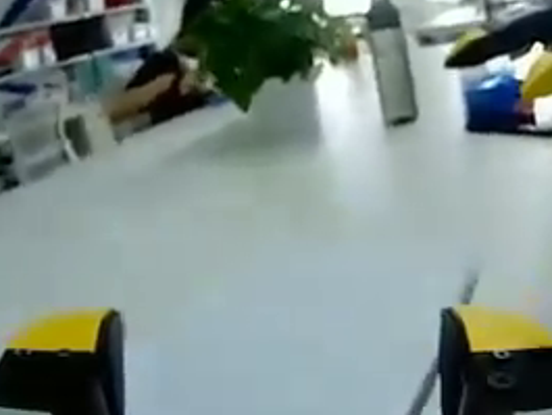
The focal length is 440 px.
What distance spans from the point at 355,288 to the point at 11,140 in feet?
9.642

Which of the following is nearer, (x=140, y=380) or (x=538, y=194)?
(x=140, y=380)

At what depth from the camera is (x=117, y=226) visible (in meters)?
0.647

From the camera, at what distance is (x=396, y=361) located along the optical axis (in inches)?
11.19

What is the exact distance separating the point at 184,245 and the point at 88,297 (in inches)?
5.45

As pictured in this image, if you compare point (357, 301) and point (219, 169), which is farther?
point (219, 169)

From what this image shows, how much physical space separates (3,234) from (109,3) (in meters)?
5.697

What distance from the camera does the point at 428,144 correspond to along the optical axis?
2.186ft

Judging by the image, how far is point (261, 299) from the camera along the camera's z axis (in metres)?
0.397

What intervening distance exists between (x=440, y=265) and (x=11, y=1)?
570.2 cm

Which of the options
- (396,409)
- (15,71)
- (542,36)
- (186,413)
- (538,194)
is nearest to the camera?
(396,409)

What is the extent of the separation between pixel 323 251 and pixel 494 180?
23.2 centimetres

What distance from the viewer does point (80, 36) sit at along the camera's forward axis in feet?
12.420

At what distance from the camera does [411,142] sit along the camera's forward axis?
703mm

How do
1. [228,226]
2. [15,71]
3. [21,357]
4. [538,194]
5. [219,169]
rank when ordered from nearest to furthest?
[21,357] < [538,194] < [228,226] < [219,169] < [15,71]

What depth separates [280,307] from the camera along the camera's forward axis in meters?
0.379

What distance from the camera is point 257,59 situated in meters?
0.806

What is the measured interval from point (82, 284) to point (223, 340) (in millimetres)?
232

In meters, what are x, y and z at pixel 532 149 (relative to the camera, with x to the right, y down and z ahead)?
(0.359, -0.068, 0.541)

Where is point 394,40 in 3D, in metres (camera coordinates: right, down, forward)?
(0.223, -0.304, 0.756)

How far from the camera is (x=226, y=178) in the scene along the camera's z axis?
0.758m

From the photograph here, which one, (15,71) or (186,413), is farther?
(15,71)

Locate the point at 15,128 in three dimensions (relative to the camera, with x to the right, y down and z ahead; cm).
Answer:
(-177.7, -47.0, 259.5)
